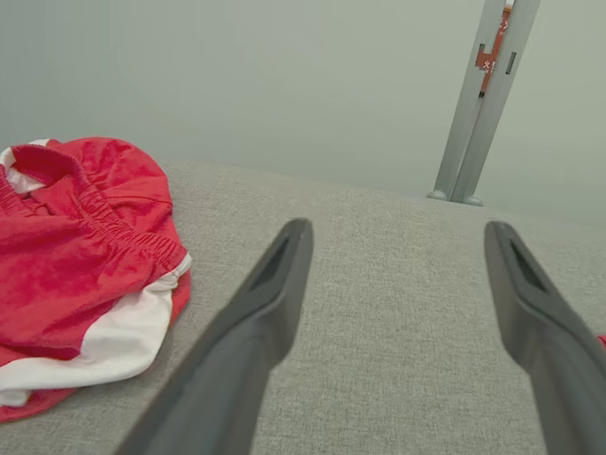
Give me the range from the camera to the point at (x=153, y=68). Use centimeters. Estimated at 72.8 centimeters.
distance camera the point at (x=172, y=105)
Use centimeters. I'd estimate 75.5 centimeters.
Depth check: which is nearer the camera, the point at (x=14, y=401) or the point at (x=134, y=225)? The point at (x=14, y=401).
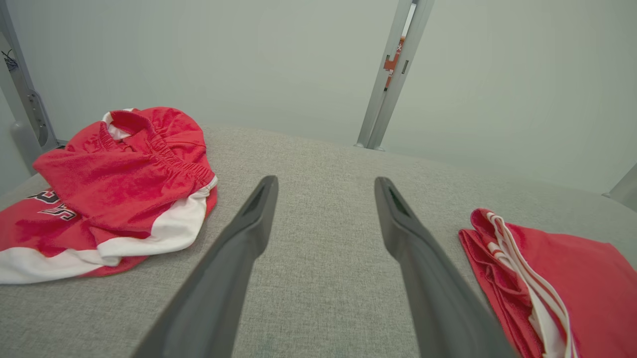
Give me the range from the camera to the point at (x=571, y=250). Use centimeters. Estimated at 23.8 centimeters.
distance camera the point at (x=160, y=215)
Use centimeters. I'd estimate 19.5 centimeters.
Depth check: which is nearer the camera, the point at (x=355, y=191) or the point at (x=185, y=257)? The point at (x=185, y=257).
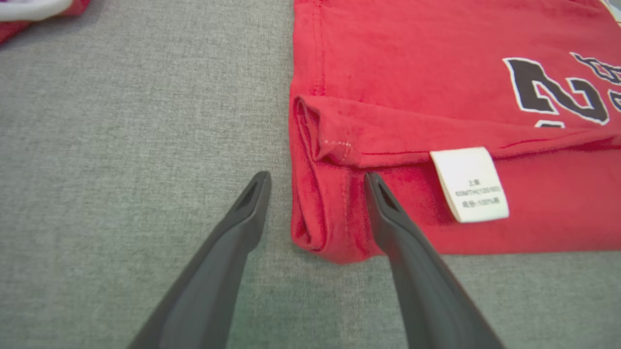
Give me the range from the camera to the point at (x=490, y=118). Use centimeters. Estimated at 13.4 centimeters.
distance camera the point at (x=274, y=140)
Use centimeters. I'd estimate 11.2 centimeters.
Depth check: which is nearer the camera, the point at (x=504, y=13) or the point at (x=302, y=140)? The point at (x=302, y=140).
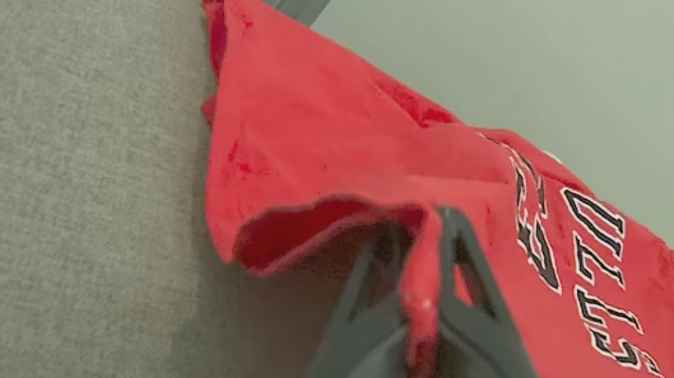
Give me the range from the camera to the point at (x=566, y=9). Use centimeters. Estimated at 66.9 centimeters.
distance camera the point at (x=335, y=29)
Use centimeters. I'd estimate 66.2 centimeters.
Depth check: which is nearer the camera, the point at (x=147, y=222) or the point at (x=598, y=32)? The point at (x=147, y=222).
